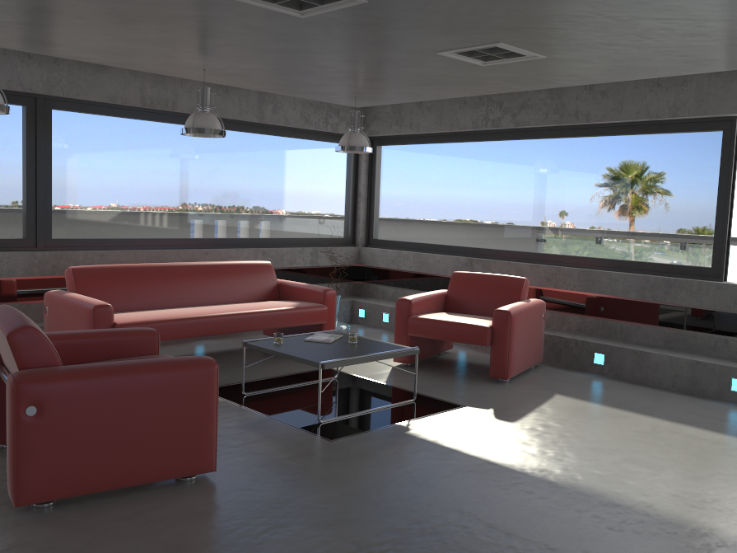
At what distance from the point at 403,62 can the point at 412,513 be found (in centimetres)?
345

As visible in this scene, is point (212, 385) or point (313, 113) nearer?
point (212, 385)

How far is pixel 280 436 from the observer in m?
4.80

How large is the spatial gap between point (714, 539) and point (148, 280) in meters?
5.19

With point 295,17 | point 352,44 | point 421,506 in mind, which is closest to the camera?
point 421,506

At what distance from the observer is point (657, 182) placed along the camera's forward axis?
7177 mm

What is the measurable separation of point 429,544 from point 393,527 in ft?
0.76

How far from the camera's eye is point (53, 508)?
356cm

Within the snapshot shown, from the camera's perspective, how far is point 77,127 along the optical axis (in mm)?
7277

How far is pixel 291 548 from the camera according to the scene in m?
3.25

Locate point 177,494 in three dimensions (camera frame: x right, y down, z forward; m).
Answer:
(-0.99, 1.13, 3.79)

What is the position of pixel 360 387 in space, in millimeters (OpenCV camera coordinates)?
(-70, 940, 6175)

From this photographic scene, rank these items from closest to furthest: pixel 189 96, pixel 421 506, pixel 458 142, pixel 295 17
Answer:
1. pixel 421 506
2. pixel 295 17
3. pixel 189 96
4. pixel 458 142

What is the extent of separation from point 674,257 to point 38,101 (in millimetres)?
6281

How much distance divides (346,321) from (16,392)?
6.24 meters

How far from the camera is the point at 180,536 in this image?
3.32m

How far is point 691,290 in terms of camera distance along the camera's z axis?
6799 mm

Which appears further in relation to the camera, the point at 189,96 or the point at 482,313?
the point at 189,96

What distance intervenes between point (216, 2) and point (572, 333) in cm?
503

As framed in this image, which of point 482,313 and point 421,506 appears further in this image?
point 482,313

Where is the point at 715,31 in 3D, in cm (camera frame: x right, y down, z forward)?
(206, -145, 436)

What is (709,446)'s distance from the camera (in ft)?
16.3

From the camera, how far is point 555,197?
7988 millimetres
